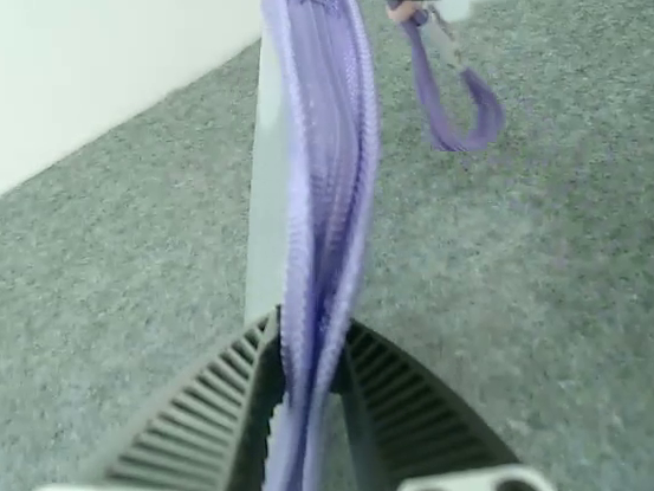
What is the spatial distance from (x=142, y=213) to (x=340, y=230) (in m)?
0.31

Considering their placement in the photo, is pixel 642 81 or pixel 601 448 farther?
pixel 642 81

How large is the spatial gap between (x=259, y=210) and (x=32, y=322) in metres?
0.17

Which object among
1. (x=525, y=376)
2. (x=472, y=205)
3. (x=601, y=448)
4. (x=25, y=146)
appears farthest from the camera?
(x=25, y=146)

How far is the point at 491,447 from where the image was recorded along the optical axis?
84 mm

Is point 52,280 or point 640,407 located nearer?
point 640,407

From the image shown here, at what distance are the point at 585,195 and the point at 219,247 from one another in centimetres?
24.8

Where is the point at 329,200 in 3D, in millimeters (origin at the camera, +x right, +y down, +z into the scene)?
(1, -10, 119)

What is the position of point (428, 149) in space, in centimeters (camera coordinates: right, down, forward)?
(7.6, -7.1, 39.5)

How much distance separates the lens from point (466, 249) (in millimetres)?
339

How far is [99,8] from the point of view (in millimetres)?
408

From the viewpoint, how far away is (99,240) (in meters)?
0.39

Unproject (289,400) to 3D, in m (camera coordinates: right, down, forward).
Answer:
(-0.008, 0.034, 0.119)

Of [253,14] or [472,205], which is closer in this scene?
[472,205]

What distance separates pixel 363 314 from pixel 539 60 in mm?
271

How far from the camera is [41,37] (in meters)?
0.39

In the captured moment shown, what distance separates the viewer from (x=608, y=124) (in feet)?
1.26

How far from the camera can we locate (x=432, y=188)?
37.2 cm

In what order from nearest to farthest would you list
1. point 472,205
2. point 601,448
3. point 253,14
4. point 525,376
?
1. point 601,448
2. point 525,376
3. point 472,205
4. point 253,14

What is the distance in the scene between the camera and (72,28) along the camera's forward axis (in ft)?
1.32

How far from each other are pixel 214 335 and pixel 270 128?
0.607 feet

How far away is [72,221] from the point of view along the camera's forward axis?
40.2cm

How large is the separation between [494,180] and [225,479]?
0.33 meters
